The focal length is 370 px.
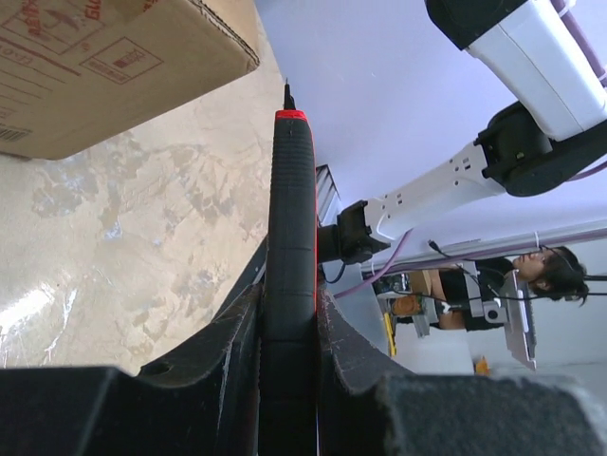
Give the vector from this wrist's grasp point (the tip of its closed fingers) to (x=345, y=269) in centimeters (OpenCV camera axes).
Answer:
(9.2, 6.5, 71.8)

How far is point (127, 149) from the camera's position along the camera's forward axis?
0.343 metres

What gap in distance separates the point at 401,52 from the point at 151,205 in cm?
60.8

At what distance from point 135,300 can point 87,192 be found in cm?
9.8

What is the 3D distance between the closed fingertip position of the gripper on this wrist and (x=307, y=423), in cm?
5.4

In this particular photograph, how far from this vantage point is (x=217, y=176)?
1.550 ft

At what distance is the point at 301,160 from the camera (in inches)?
5.52

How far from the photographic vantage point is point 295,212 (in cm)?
13.0

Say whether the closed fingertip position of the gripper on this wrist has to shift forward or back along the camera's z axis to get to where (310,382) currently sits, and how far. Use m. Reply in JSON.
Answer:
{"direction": "back", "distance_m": 0.041}

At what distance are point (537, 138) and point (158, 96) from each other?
389 millimetres

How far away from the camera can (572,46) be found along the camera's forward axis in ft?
0.987

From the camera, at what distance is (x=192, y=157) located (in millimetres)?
432

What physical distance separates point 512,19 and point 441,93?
53.3 centimetres

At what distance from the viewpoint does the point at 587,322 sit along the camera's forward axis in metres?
2.696

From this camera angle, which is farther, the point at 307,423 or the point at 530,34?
the point at 530,34

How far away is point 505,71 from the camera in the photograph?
310 millimetres

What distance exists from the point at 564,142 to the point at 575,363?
126.12 inches

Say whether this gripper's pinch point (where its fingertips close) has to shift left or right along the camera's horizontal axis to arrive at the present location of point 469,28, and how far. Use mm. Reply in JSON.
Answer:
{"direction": "right", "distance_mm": 123}

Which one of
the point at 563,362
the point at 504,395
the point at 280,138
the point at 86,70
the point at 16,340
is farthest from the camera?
the point at 563,362

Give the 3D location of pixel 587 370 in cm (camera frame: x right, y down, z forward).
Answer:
(208.6, 104.1, 274.2)

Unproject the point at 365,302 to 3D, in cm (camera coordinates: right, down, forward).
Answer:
(14.6, 18.6, 96.6)

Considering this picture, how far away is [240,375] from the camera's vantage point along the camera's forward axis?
0.291 feet

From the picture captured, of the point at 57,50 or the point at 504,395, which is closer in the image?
the point at 504,395

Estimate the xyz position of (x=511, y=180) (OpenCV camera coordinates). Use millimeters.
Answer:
(233, -58, 424)

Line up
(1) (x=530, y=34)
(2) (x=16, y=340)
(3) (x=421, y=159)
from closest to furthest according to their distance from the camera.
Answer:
(2) (x=16, y=340) → (1) (x=530, y=34) → (3) (x=421, y=159)

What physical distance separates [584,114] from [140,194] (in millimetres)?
429

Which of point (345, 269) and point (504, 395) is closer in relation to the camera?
point (504, 395)
